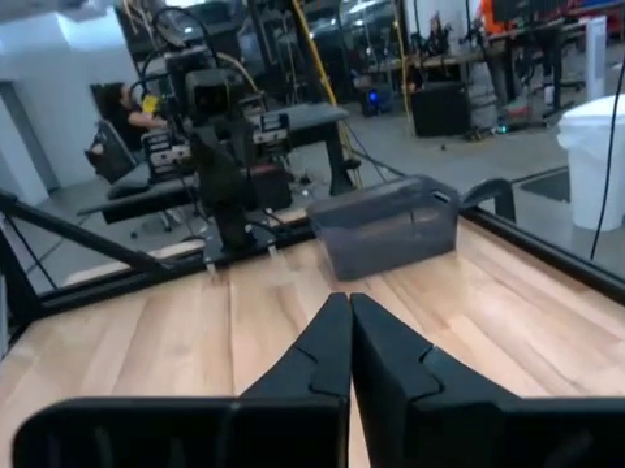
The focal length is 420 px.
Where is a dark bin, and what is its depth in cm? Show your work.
Position in the image: (367, 246)
Edges: (324, 244), (459, 205)
Size in pixels = √((459 - 324)² + (244 - 205)²) = 141 px
Actual size ≈ 18.9 cm
Distance from the camera = focal length × actual size / size in pixels = 420 × 18.9 / 141 = 56.3 cm
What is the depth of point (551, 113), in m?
4.108
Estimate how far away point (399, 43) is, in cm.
439.2
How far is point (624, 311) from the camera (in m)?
0.403
